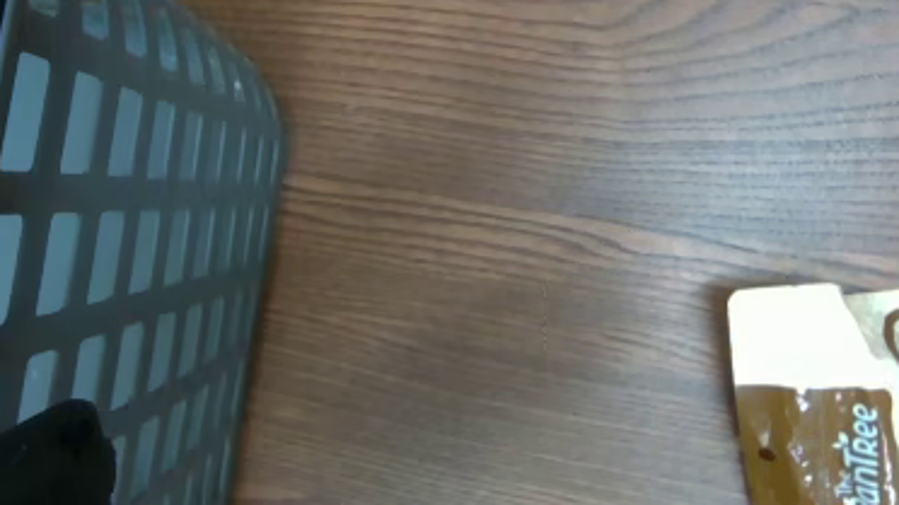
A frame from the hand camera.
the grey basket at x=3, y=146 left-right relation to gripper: Left
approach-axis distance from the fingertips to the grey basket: 8.1 centimetres
